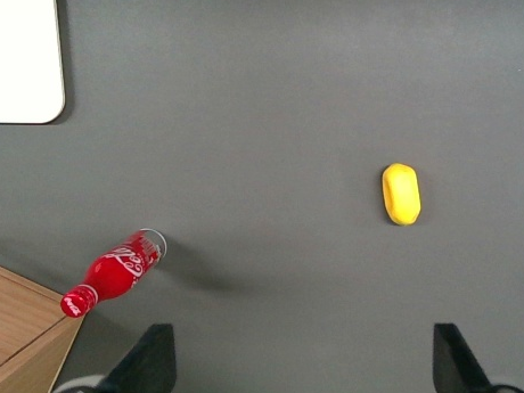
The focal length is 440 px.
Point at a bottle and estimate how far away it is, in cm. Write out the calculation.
Position in the image: (114, 272)
Edges: (97, 258), (128, 289)
Apparent size = √((128 - 97)² + (289 - 258)²) = 44 px
Real size ≈ 5.0 cm
Depth = focal length × real size / apparent size = 440 × 5.0 / 44 = 50.0 cm
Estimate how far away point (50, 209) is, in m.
0.60
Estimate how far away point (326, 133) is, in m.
0.59
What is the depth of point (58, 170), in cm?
59.6
